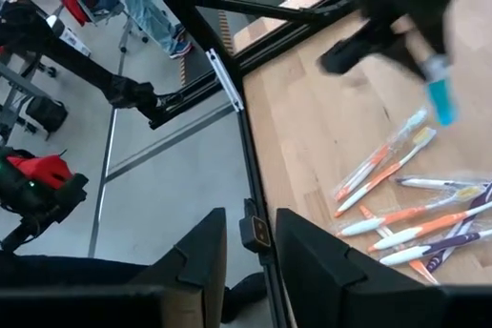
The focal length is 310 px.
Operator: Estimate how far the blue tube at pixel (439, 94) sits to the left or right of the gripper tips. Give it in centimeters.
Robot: 23.5cm to the right
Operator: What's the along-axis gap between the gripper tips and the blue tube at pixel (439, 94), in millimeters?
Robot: approximately 264mm
